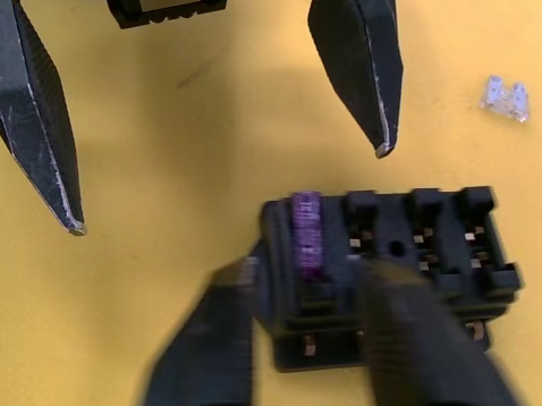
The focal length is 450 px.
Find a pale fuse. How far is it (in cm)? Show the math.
Location: (506, 98)
Opposite edges: (484, 90), (528, 105)
Apparent size = sqrt((528 - 484)^2 + (105 - 90)^2) = 46 px
Physical size: about 2.0 cm
Depth = focal length * physical size / apparent size = 450 * 2.0 / 46 = 19.6 cm
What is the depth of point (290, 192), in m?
0.157
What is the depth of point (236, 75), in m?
0.175
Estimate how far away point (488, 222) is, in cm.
13.4
